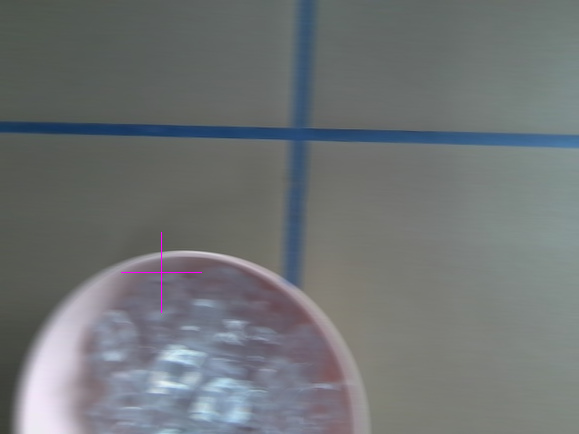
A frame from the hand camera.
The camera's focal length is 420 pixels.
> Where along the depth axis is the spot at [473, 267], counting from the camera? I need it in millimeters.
About 325 mm
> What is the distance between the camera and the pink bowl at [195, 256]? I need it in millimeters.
About 245 mm
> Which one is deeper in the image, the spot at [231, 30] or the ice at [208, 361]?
The spot at [231, 30]
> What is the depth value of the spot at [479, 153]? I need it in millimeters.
About 330 mm
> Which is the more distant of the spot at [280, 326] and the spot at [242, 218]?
The spot at [242, 218]
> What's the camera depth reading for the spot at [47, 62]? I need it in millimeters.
About 366 mm
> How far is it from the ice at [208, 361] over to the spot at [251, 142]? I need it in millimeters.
About 174 mm
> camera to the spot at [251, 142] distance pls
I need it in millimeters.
About 346 mm
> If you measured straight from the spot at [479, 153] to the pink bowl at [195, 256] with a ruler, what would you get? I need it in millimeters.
About 233 mm
